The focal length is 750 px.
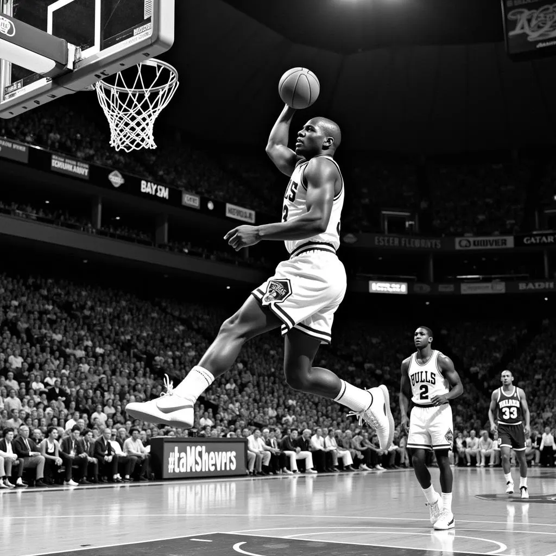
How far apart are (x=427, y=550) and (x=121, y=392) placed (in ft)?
49.3

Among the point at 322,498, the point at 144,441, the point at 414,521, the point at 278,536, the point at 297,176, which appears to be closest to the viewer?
the point at 297,176

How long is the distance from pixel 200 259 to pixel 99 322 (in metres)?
5.92

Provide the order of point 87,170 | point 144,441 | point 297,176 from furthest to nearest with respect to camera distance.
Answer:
point 87,170 > point 144,441 > point 297,176

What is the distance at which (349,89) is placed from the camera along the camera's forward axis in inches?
1313

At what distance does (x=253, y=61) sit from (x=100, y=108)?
6542 mm

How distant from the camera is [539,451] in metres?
26.7

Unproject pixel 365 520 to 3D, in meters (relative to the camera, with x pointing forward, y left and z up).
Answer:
(9.16, -1.07, -2.97)

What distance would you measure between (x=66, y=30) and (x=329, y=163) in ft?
10.4

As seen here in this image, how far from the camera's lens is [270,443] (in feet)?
69.4

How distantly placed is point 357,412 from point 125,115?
8.47 m

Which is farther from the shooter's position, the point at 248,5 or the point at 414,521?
the point at 248,5

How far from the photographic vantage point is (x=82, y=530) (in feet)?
26.1

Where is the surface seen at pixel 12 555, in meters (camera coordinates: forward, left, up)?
(6.14, 2.18, -2.28)

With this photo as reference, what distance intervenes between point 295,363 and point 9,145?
20.6 m

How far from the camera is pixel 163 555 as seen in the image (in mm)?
6016

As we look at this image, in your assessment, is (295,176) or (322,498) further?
(322,498)

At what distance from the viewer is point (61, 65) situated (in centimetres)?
650

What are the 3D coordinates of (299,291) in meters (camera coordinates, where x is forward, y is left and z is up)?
(4.76, -0.14, -0.09)

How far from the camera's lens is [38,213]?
2622cm

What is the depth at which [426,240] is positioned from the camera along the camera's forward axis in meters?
35.7

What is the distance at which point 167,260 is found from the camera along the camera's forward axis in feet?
93.1

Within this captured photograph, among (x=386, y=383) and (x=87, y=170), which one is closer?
(x=87, y=170)
